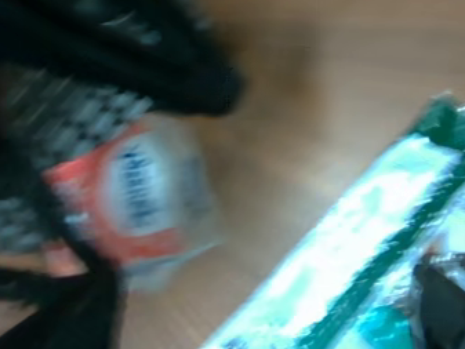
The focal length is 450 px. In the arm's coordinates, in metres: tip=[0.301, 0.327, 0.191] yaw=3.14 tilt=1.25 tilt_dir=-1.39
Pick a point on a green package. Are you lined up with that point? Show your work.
Green package: at (436, 218)
Going straight down, the gripper lands: below the image
Offset right in the image ≈ 0.022 m
Offset up in the image ≈ 0.114 m
Image right, in the arm's axes = (cos(yaw), sin(yaw)) = (cos(3.14), sin(3.14)) = (-1.000, 0.002)
Image up, in the arm's axes = (-sin(yaw), cos(yaw)) = (-0.002, -1.000)
Move = offset right × image right + offset up × image up = 0.022 × (-1.000, 0.002) + 0.114 × (-0.002, -1.000) = (-0.022, -0.114) m
New position = tip + move = (0.301, 0.327) + (-0.022, -0.114) = (0.279, 0.213) m
Length of the move = √((-0.022)² + (-0.114)²) = 0.116 m
Lined up (within 0.02 m)? 0.116 ≥ 0.02, so no
